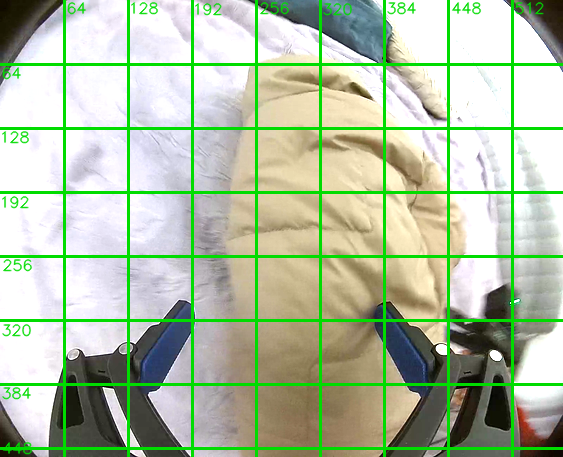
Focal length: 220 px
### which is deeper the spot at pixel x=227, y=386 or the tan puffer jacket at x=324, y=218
the spot at pixel x=227, y=386

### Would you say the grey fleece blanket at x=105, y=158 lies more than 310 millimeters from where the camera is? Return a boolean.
false

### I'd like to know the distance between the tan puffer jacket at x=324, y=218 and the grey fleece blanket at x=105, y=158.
around 190 millimeters

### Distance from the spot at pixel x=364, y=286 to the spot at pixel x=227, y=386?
around 143 millimeters

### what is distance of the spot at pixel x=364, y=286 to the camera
around 108 millimeters

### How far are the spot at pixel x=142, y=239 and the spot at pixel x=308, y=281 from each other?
around 134 millimeters

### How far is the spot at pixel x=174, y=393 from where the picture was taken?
around 127 millimeters

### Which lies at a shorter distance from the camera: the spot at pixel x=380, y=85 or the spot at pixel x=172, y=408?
the spot at pixel x=172, y=408

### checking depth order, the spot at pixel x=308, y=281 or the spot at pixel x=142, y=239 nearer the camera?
the spot at pixel x=308, y=281

